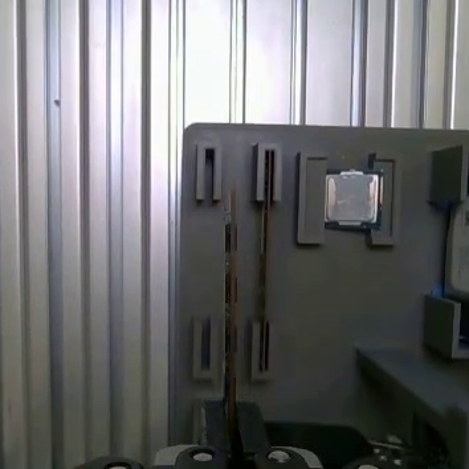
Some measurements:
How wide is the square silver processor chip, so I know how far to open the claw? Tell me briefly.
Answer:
Something like 3.2 cm.
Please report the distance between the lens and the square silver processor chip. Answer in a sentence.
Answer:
Its depth is about 32.4 cm.
